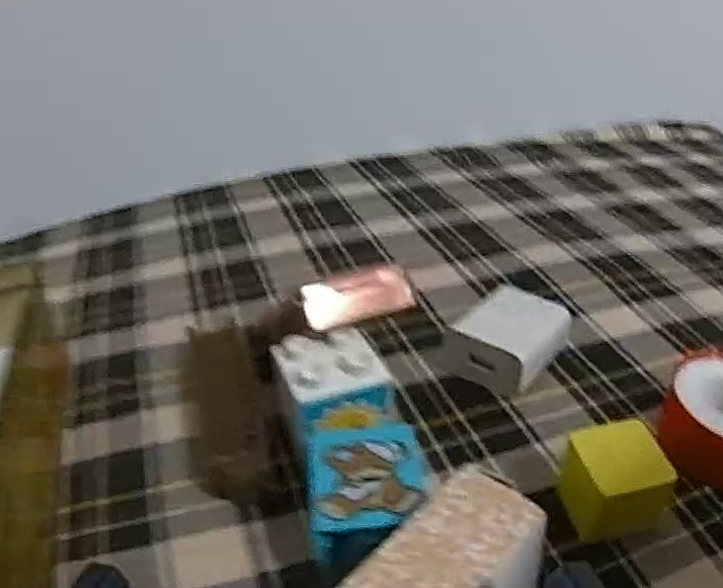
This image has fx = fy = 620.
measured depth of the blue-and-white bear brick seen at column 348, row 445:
6.6 inches
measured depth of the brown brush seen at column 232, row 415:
8.3 inches
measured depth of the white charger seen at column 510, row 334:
9.3 inches
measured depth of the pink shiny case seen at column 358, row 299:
8.1 inches
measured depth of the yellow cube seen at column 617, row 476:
6.5 inches
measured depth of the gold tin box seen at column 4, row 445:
6.1 inches
